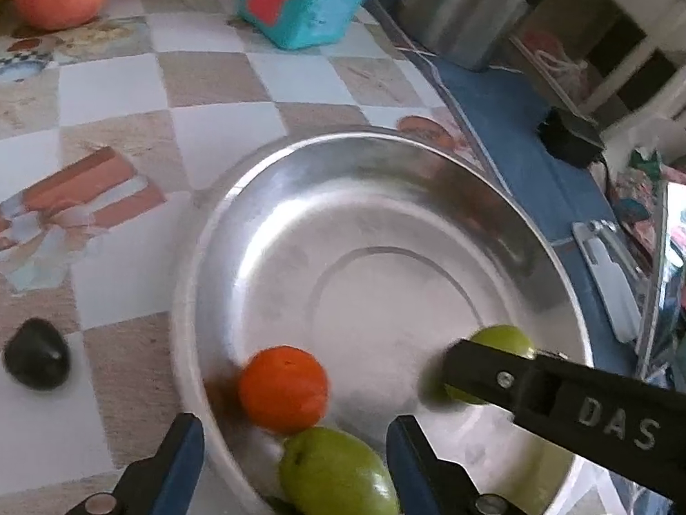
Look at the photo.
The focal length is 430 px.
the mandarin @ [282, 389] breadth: 3.6 centimeters
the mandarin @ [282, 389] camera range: 15.7 centimeters
